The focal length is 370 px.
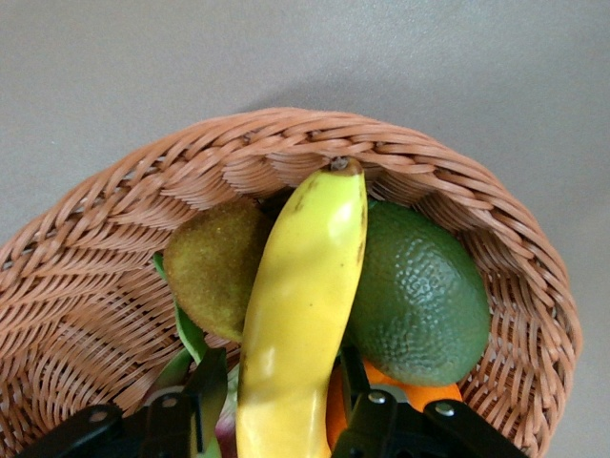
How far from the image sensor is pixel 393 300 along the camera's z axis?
0.480 ft

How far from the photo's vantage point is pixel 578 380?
0.803ft

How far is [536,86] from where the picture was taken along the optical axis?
7.36 inches

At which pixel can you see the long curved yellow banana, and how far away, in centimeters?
(305,305), 12.1 centimeters

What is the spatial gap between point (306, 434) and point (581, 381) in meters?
0.217

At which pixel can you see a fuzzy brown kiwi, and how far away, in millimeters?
(214, 267), 155 millimeters

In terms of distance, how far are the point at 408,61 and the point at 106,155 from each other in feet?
0.534

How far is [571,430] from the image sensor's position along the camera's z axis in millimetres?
258

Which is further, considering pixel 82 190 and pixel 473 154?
pixel 473 154

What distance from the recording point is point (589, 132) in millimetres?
195

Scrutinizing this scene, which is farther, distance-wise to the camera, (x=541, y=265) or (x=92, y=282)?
(x=92, y=282)

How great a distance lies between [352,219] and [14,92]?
184mm

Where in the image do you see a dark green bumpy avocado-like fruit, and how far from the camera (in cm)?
[419, 296], 14.4 cm

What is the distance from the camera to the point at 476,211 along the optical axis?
0.134 metres

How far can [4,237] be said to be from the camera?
0.673ft

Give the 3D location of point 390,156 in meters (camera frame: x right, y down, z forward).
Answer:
(0.029, -0.026, 0.128)

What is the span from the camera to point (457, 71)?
0.184 metres

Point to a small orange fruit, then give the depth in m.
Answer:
(432, 392), 0.169 m

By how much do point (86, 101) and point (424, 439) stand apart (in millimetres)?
207

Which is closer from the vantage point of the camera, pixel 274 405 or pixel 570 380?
pixel 274 405

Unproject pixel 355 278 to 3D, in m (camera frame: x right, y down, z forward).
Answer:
(0.016, 0.016, 0.126)
